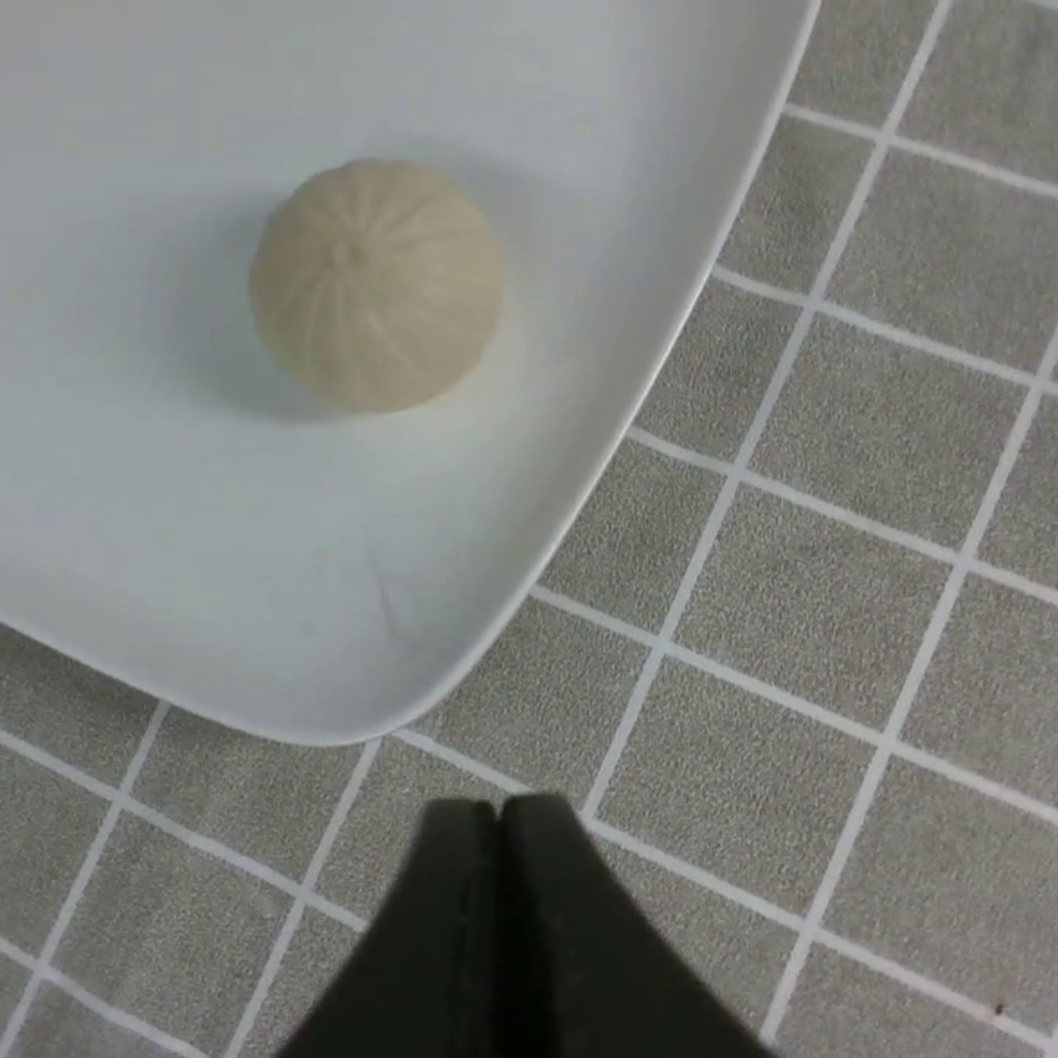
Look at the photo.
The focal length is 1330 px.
The smooth pale yellow bun width? (Unit: inches) Format: JSON
Answer:
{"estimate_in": 2.0}
What's the camera depth reading for the smooth pale yellow bun? (Unit: inches) Format: JSON
Answer:
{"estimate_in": 10.3}
